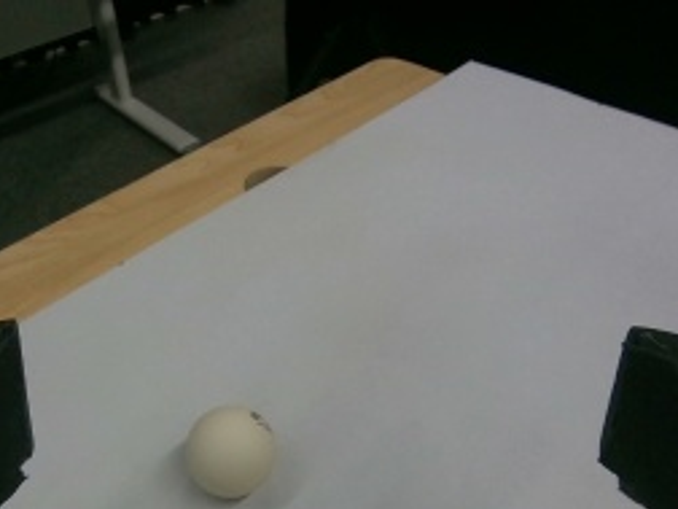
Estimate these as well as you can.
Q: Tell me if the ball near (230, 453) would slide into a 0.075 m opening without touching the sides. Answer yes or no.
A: yes
